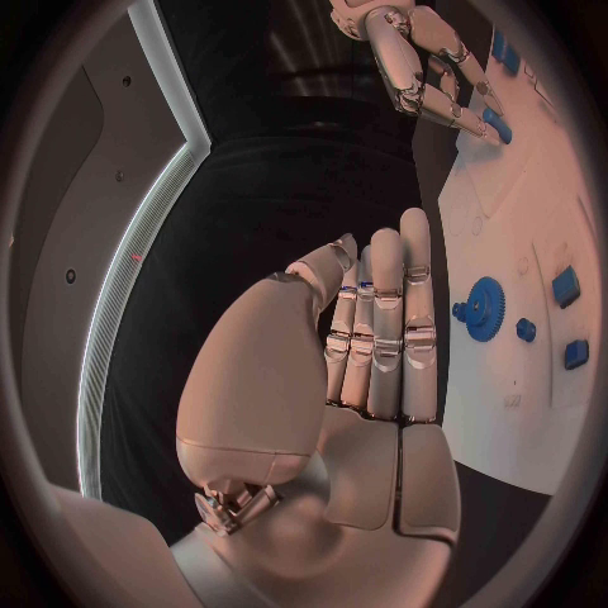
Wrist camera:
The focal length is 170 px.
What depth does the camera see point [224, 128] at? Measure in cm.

111.9

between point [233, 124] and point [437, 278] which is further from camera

point [233, 124]

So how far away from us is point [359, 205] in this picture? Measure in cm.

77.6

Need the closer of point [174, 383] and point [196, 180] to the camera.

point [174, 383]

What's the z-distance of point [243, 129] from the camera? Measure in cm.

110.9

